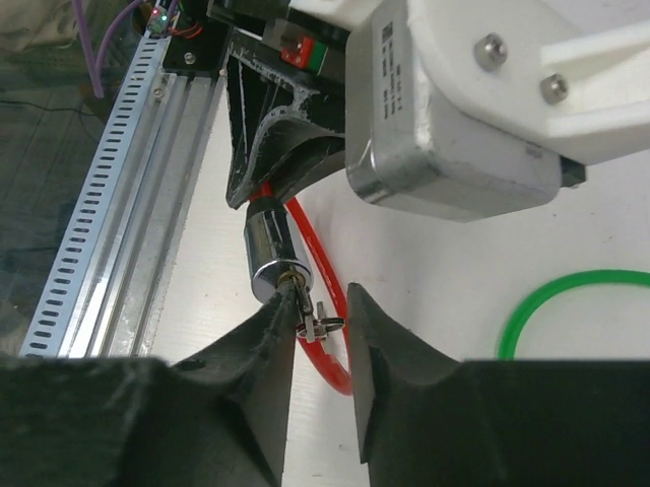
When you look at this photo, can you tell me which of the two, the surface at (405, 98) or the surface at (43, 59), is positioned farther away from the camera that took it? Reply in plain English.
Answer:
The surface at (43, 59) is deeper.
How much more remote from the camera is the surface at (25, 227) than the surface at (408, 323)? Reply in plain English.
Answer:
I'd say 6.2 cm.
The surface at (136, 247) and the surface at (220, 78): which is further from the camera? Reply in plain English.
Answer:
The more distant is the surface at (220, 78).
